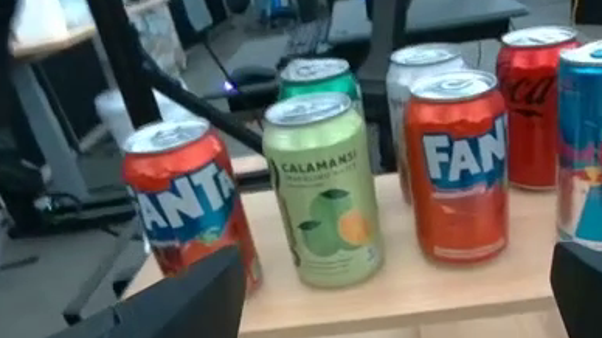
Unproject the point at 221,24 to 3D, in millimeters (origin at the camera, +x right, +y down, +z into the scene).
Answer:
(-794, -1480, 5263)

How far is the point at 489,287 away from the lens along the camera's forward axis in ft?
1.005

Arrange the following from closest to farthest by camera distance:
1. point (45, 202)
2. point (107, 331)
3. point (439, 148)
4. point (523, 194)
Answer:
point (107, 331)
point (439, 148)
point (523, 194)
point (45, 202)

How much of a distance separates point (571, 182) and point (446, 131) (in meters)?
0.087

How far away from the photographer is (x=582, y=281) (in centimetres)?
8.9

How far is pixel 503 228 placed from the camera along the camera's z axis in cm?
32.1

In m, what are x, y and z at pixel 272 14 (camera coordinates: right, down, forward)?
(-0.250, -1.438, 4.755)

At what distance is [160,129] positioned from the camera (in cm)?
33.2

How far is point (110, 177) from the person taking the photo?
302.7cm

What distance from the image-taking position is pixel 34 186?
84.6 cm

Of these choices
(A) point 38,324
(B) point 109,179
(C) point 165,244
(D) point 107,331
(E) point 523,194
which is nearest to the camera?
(D) point 107,331

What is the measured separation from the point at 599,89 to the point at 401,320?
0.581 ft

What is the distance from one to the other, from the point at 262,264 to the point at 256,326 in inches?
2.43

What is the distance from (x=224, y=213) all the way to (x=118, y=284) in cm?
11.9

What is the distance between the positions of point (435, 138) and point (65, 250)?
2573 millimetres

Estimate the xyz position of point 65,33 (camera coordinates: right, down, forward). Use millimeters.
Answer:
(-1038, -606, 2373)

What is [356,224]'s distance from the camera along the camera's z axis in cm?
31.8

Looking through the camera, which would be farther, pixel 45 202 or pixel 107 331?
pixel 45 202

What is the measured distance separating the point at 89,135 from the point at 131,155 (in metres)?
3.449

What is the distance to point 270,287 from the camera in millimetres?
352

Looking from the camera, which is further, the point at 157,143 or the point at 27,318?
the point at 27,318

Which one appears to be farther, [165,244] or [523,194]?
[523,194]

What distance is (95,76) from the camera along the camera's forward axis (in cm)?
360.6
